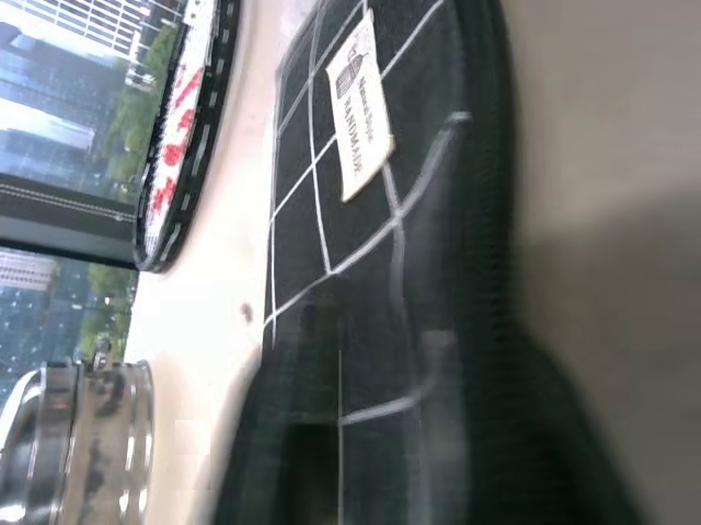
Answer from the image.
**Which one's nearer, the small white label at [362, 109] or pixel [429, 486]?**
Of the small white label at [362, 109] and pixel [429, 486], the one in front from the camera's view is pixel [429, 486].

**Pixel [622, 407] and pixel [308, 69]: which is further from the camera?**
Out of pixel [622, 407] and pixel [308, 69], the one further from the camera is pixel [308, 69].

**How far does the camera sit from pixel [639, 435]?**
In camera coordinates, pixel [639, 435] has a depth of 6.7 centimetres.

